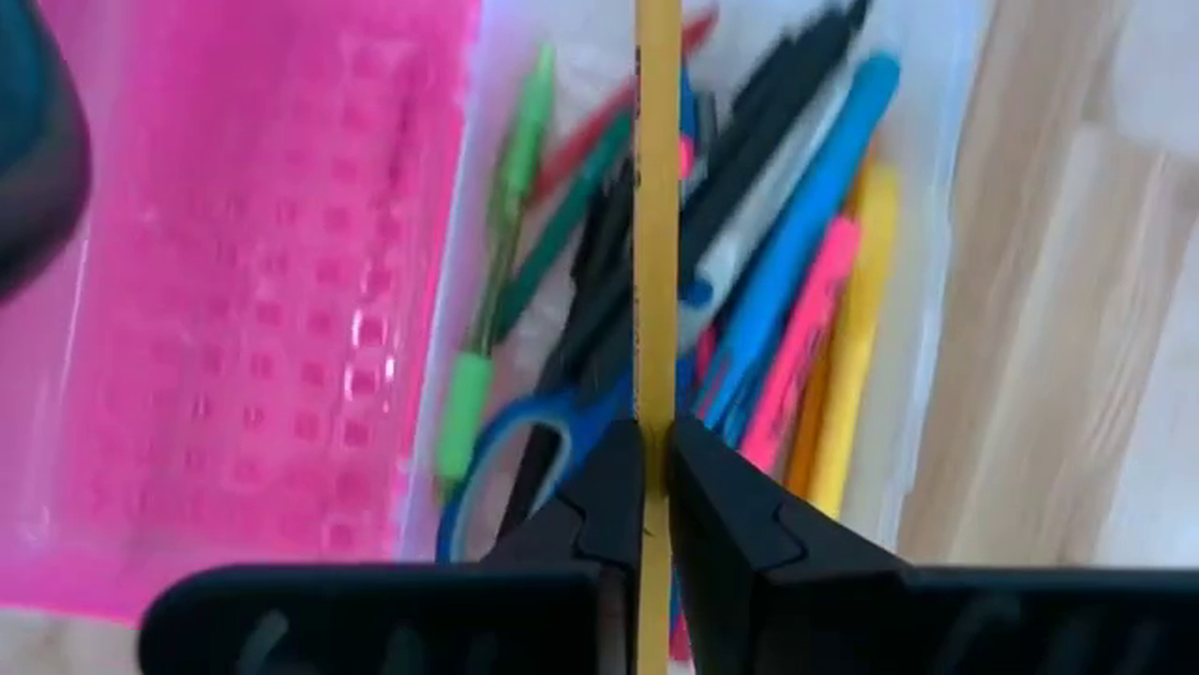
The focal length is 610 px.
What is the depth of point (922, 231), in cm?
19.5
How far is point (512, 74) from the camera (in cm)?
18.4
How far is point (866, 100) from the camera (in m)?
0.17
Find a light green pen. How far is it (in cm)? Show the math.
Location: (521, 150)
Edges: (446, 485), (545, 46)
Apparent size = √((545 - 446)² + (485 - 46)²) = 450 px
Actual size ≈ 13.6 cm
Depth = focal length × actual size / apparent size = 610 × 13.6 / 450 = 18.4 cm
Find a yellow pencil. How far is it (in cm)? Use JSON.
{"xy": [875, 203], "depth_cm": 16.8}
